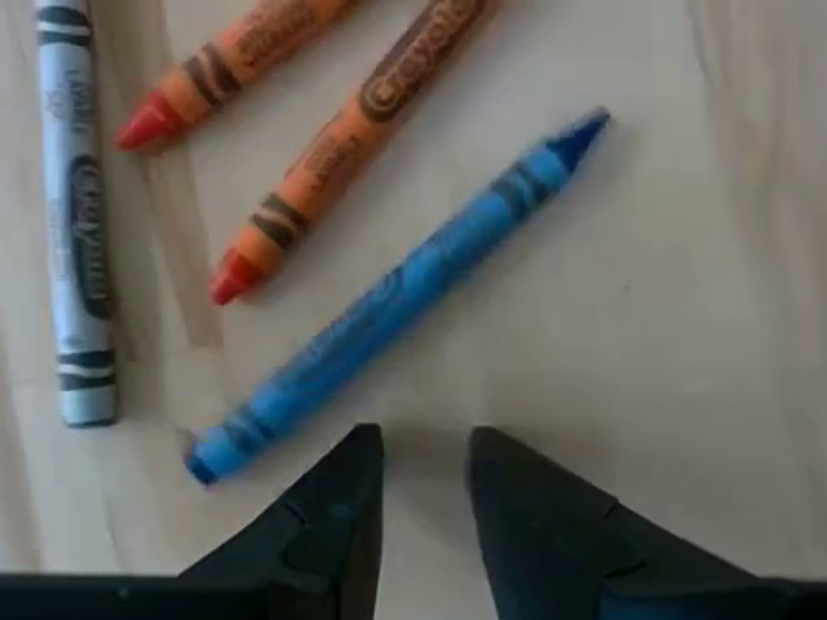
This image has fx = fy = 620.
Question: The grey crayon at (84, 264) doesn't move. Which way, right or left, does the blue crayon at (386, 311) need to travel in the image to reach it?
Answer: left

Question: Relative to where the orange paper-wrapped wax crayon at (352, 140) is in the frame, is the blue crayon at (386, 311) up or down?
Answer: down

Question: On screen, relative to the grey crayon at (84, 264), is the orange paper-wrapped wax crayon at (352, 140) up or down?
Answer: up

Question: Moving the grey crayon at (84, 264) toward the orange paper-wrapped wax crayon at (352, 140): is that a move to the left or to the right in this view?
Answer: right

